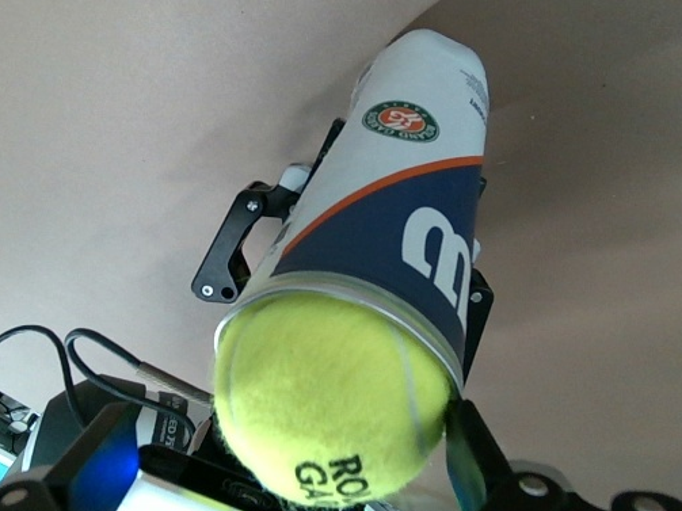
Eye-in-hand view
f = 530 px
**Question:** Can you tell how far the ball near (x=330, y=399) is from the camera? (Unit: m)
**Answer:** The camera is separated from the ball near (x=330, y=399) by 0.131 meters.

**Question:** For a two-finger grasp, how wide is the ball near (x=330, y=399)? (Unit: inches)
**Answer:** From the image, the width of the ball near (x=330, y=399) is estimated at 2.5 inches.

